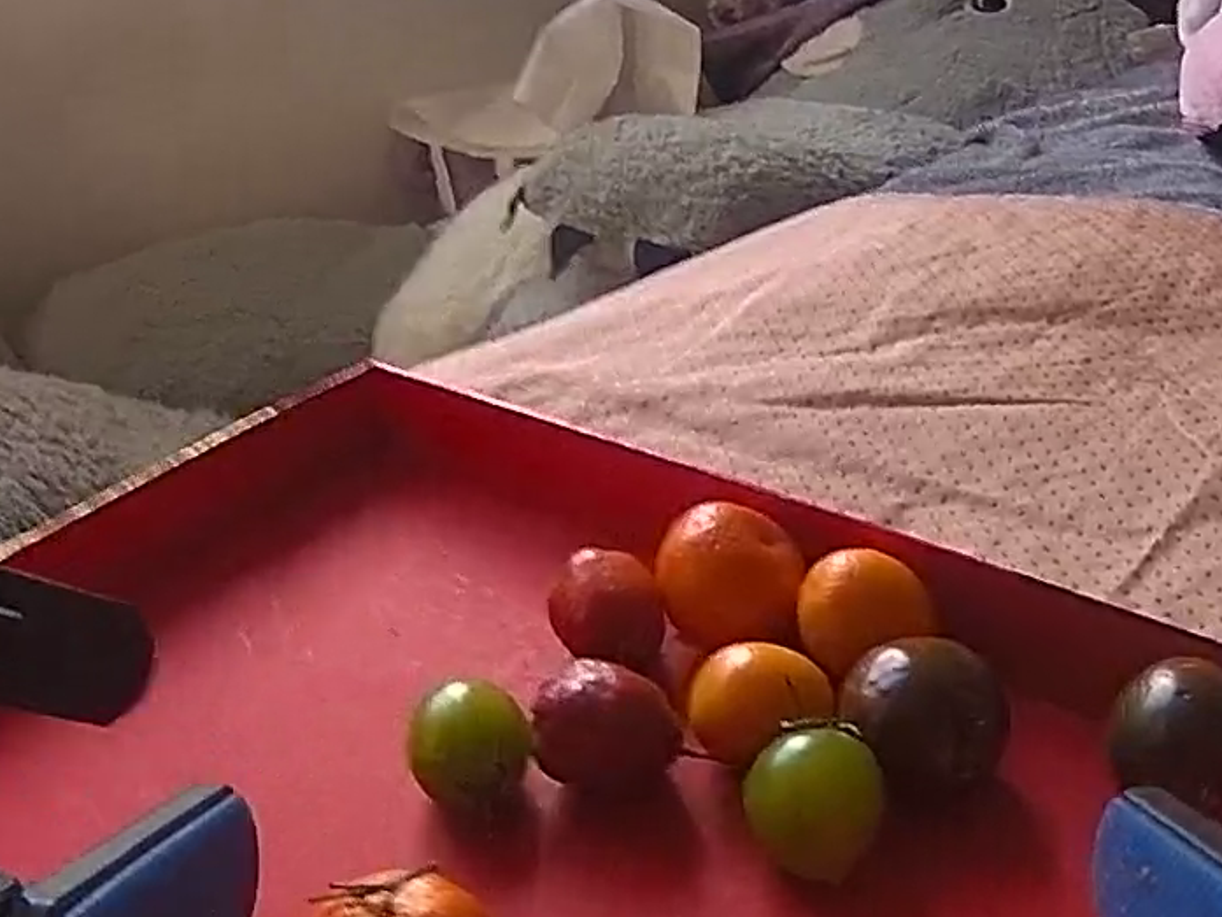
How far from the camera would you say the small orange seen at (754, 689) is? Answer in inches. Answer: Close to 11.8 in.
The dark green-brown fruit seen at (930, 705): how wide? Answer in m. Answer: That'd be about 0.033 m.
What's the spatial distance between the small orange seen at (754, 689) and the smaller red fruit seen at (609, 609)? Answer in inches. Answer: Around 2.0 in.
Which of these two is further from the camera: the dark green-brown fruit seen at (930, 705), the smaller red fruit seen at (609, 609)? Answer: It's the smaller red fruit.
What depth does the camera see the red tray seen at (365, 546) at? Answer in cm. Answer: The depth is 39.8 cm.
